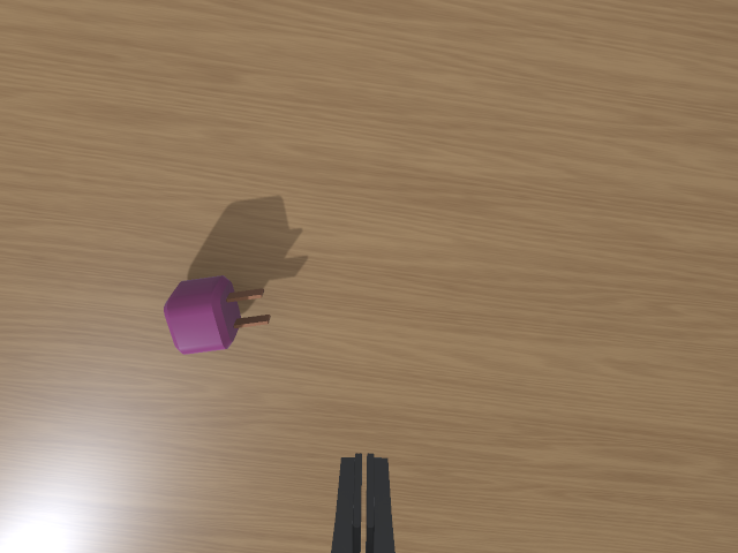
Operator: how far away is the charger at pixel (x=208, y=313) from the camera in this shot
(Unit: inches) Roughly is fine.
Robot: 9in
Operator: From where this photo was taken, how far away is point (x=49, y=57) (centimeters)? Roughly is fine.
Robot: 21cm
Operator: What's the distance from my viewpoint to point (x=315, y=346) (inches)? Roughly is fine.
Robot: 10in
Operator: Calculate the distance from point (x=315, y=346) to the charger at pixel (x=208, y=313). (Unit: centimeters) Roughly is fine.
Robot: 6cm
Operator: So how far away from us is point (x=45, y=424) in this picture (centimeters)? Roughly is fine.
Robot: 28cm
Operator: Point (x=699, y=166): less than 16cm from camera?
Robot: No
